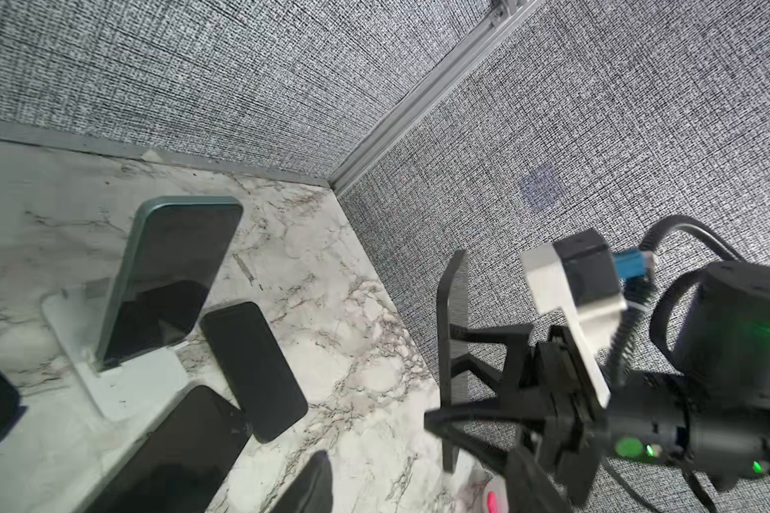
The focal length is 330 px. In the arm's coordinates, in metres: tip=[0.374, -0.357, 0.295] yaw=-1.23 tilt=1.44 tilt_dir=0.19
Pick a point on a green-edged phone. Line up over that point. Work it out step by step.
Green-edged phone: at (169, 281)
Where the gripper would land: below the picture
Gap right in the picture: about -0.076 m
Gap up in the picture: about 0.151 m
Picture right, in the arm's axes = (cos(yaw), sin(yaw)) = (cos(-1.23), sin(-1.23)) = (0.334, -0.942)
Picture up, in the arm's axes = (-sin(yaw), cos(yaw)) = (0.942, 0.334)
Move = gap right * picture right + gap up * picture up = -0.076 * (0.334, -0.942) + 0.151 * (0.942, 0.334) = (0.117, 0.122) m
New position = tip + move = (0.374, -0.357) + (0.117, 0.122) = (0.491, -0.235) m
Length of the move = sqrt(0.117^2 + 0.122^2) = 0.169 m
Lined up to begin with (within 0.02 m)? 0.169 >= 0.02, so no
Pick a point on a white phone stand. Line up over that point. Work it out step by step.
White phone stand: at (97, 380)
Where the gripper would land: below the picture
Gap right in the picture: about -0.070 m
Gap up in the picture: about 0.123 m
Picture right, in the arm's axes = (cos(yaw), sin(yaw)) = (cos(-1.23), sin(-1.23)) = (0.334, -0.942)
Picture up, in the arm's axes = (-sin(yaw), cos(yaw)) = (0.942, 0.334)
Move = gap right * picture right + gap up * picture up = -0.070 * (0.334, -0.942) + 0.123 * (0.942, 0.334) = (0.092, 0.107) m
New position = tip + move = (0.374, -0.357) + (0.092, 0.107) = (0.466, -0.250) m
Length of the move = sqrt(0.092^2 + 0.107^2) = 0.141 m
Lined up to begin with (within 0.02 m)? 0.141 >= 0.02, so no
